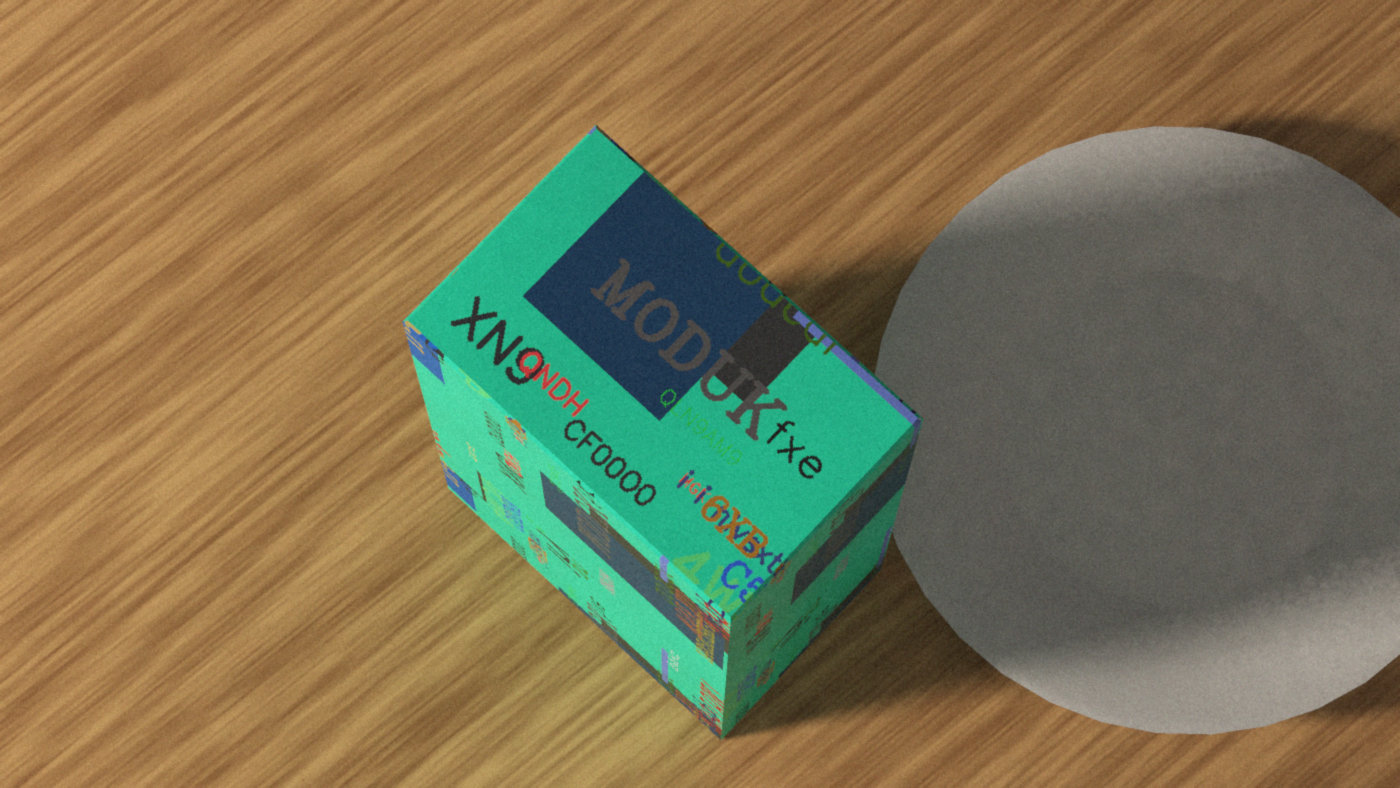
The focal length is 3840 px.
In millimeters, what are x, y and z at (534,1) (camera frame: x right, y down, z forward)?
(-43, -101, 992)

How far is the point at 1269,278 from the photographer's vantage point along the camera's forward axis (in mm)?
969

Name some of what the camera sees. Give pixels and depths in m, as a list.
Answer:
- box (660,430): 0.793 m

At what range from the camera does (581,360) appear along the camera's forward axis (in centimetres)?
79.6

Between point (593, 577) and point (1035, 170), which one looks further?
point (1035, 170)

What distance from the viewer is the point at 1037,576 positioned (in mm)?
950

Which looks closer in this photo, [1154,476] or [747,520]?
[747,520]

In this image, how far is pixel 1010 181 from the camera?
96.2 cm

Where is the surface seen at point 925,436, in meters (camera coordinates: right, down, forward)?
(0.056, 0.011, 0.952)

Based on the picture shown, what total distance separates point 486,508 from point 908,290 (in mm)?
118

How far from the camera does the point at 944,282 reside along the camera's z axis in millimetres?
958

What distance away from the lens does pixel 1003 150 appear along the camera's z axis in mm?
983

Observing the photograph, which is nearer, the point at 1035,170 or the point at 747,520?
the point at 747,520

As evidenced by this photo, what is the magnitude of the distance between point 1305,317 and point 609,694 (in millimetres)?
199

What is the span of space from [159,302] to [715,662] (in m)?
0.206

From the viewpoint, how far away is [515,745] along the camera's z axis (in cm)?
94.7

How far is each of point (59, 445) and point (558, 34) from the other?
165 millimetres

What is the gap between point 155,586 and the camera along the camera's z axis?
3.135 feet
